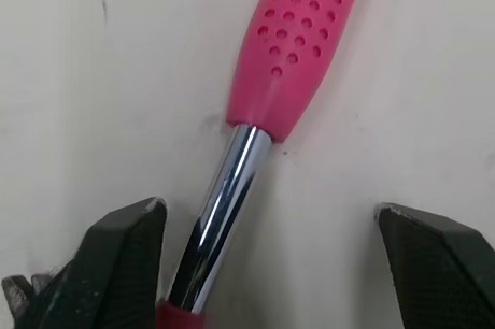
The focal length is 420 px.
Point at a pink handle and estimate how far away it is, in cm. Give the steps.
Location: (292, 38)
Endpoints: (259, 5), (340, 36)
Apparent size = sqrt((340 - 259)**2 + (36 - 5)**2) = 87 px
Real size ~ 2.2 cm
Distance = focal length * real size / apparent size = 420 * 2.2 / 87 = 10.6 cm
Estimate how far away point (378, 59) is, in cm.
11.3
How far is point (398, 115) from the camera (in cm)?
11.1
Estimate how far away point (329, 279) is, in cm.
10.4
